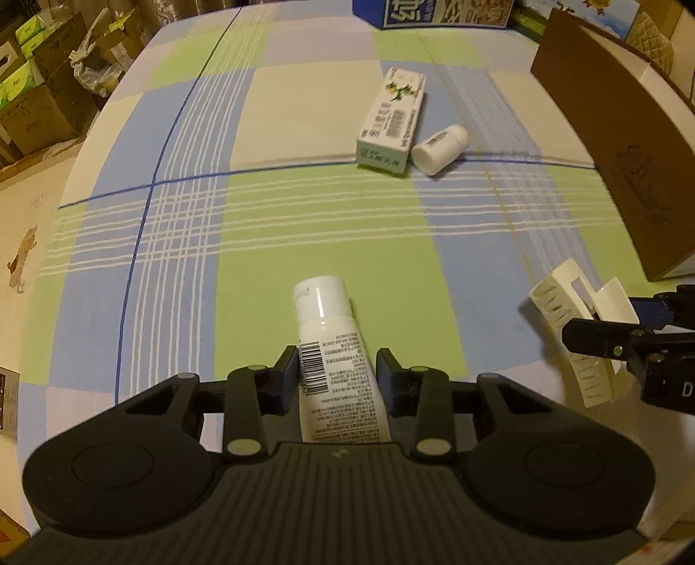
1. From the camera's point of view, is pixel column 319, row 252 or pixel column 543, row 492 farther away?
pixel column 319, row 252
2. Tell me how far into the scene pixel column 533, row 418 sits, measured from the camera. (Unit: cm)
6 centimetres
3. Work out how far pixel column 432, row 393 is from the camera's viewpoint. (Unit: cm)
9 centimetres
4. Please give distance of pixel column 411, row 23 from pixel column 445, row 416. (Unit: cm)
51 centimetres
5. Pixel column 411, row 23 is how far from the camera in cm?
37 centimetres
